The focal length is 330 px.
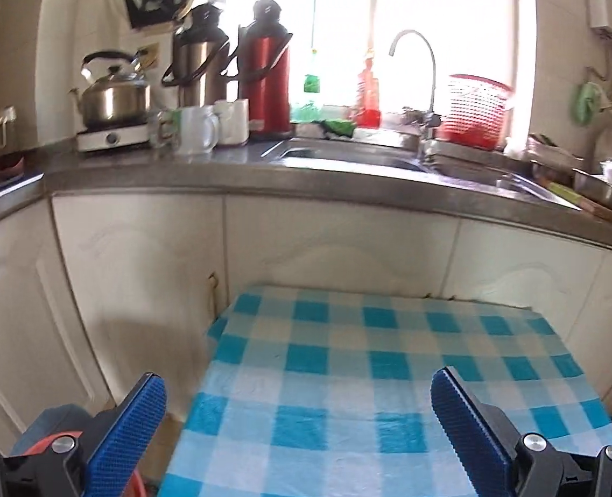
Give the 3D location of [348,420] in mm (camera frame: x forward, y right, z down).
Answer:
(323, 48, 187)

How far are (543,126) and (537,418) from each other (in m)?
1.014

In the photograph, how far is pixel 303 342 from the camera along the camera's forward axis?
0.448m

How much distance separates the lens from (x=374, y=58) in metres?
0.947

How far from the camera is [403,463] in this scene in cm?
27.0

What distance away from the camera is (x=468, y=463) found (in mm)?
74

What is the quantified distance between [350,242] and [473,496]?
1.393ft

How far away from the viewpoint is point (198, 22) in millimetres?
719

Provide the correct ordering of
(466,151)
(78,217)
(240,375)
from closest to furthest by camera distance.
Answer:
(240,375) → (78,217) → (466,151)

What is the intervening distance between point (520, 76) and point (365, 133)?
2.185ft

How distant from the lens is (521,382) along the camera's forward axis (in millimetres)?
377

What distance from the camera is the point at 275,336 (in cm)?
45.5

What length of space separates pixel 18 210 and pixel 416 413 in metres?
0.770

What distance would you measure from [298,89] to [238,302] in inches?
29.57

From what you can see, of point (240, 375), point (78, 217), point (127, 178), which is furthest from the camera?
point (78, 217)

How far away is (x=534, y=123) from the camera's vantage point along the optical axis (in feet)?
2.897

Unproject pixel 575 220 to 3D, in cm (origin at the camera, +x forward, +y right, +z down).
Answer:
(47.1, 51.0, -6.8)

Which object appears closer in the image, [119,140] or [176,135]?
[176,135]

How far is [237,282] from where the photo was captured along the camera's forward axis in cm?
60.4

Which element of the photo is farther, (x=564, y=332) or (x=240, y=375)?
(x=564, y=332)

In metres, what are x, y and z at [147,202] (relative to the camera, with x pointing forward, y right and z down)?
(0.551, -0.288, -0.089)

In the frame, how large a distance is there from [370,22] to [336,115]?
0.371 metres

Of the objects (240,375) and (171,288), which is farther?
(171,288)
